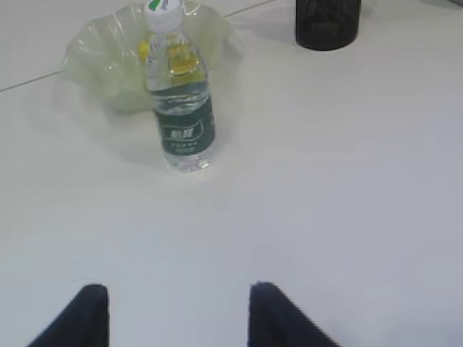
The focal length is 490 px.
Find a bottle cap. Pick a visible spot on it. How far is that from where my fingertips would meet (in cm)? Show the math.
Where the fingertips would meet: pixel (178, 318), depth ≈ 12.0 cm
Bottle cap: pixel (164, 13), depth ≈ 41.4 cm
Forward = object depth - fingertip depth = 41.4 - 12.0 = 29.4 cm
Right of the fingertips ≈ -0.6 cm
Down from the fingertips ≈ -17.8 cm
Total distance = √(forward² + right² + down²) = √(29.4² + (-0.6)² + (-17.8)²) = 34.4 cm
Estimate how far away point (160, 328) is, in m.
0.41
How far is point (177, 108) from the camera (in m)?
0.47
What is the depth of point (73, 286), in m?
0.46
